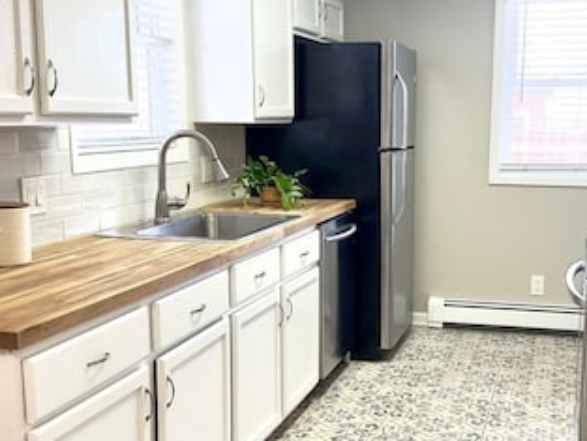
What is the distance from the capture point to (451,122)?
187 inches

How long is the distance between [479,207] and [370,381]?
1465 mm

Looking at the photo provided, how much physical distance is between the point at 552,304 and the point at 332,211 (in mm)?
1774

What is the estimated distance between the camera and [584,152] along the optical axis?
4.53m

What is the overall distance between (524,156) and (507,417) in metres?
1.87

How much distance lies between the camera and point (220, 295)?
2.57m

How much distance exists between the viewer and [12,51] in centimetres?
206

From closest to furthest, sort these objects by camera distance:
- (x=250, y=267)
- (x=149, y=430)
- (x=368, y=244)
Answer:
(x=149, y=430) < (x=250, y=267) < (x=368, y=244)

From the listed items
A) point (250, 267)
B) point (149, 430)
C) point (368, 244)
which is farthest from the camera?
point (368, 244)

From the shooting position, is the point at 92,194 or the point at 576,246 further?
the point at 576,246

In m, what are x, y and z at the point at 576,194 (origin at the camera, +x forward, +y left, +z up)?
(4.54, -1.70, 0.16)

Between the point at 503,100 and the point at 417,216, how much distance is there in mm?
887

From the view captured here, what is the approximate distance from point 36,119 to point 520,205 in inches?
128

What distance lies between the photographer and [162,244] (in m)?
2.68

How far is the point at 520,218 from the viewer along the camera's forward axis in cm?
468

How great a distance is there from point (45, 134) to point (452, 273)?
2.90 metres

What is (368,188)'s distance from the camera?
403cm

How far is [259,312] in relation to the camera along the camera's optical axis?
2919 mm

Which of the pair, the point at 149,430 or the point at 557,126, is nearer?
the point at 149,430

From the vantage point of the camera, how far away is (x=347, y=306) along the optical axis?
4031mm

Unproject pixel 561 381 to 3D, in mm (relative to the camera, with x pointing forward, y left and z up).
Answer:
(3787, -1351, -813)

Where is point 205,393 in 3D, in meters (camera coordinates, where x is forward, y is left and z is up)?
(2.49, 0.27, -0.55)

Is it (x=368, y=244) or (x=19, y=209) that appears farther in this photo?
(x=368, y=244)
